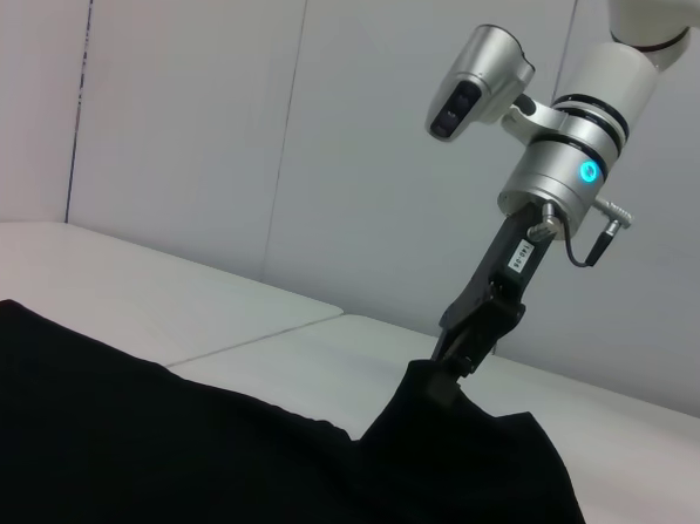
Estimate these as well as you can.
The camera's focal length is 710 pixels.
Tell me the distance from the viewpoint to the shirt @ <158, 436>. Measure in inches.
19.6
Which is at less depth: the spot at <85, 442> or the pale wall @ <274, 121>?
spot at <85, 442>
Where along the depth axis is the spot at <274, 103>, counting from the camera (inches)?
40.4
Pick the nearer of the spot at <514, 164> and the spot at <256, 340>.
spot at <256, 340>
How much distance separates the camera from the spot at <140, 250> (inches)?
43.4
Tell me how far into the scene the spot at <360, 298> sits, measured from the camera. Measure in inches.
39.0
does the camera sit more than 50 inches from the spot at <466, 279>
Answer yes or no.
No
